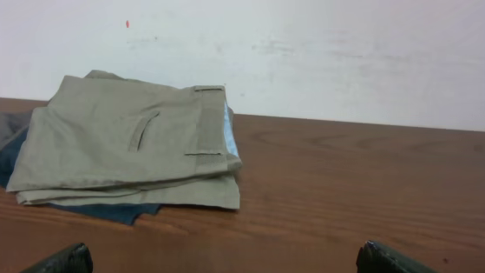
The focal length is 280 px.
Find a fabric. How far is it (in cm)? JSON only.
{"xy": [128, 143], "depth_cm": 34.6}
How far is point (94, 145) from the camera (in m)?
0.343
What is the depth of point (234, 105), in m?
0.612
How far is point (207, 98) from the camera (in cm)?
46.4
